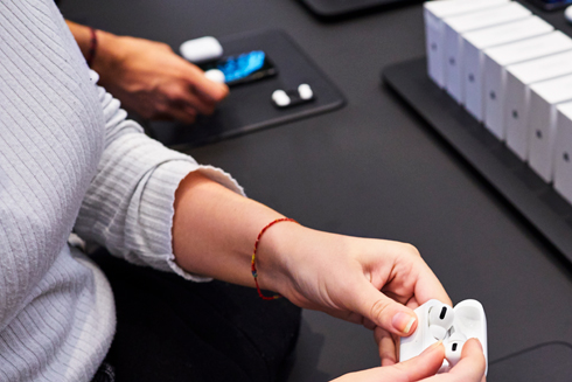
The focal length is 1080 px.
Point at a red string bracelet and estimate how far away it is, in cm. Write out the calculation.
Pixel: (255, 257)
Opposite edges: (258, 294), (274, 219)
Size in the image = sqrt((274 - 258)^2 + (294 - 219)^2) = 77 px
Real size ≈ 6.1 cm
Distance = focal length * real size / size in the image = 1080 * 6.1 / 77 = 85.6 cm
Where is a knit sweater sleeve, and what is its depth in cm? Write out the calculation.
Pixel: (138, 192)
Opposite edges: (114, 98), (145, 264)
Size in the image = sqrt((145 - 114)^2 + (264 - 98)^2) = 169 px
Real size ≈ 13.4 cm
Distance = focal length * real size / size in the image = 1080 * 13.4 / 169 = 85.6 cm
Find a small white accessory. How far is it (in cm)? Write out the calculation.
Pixel: (446, 331)
Opposite edges: (399, 341), (485, 321)
Size in the image = sqrt((485 - 399)^2 + (341 - 321)^2) = 88 px
Real size ≈ 6.1 cm
Distance = focal length * real size / size in the image = 1080 * 6.1 / 88 = 74.9 cm
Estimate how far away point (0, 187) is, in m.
0.69
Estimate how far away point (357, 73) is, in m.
1.24
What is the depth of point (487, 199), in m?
1.03
